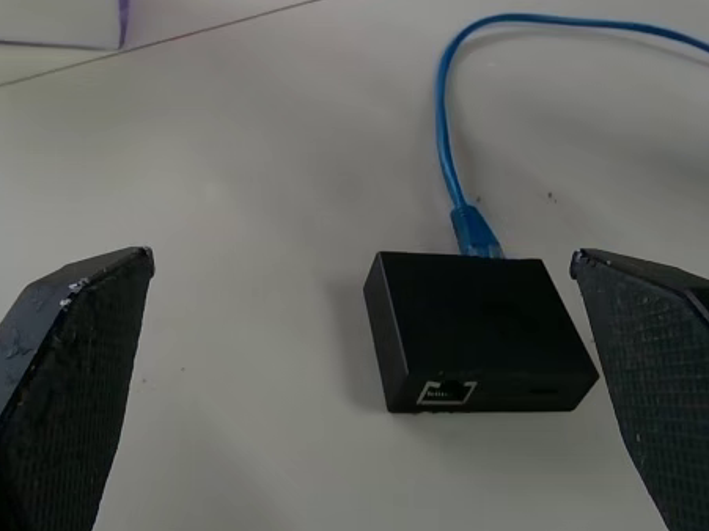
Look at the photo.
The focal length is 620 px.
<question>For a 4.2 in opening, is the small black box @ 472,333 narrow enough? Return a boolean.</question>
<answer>True</answer>
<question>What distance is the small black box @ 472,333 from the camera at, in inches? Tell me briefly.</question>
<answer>6.5 in or so.</answer>
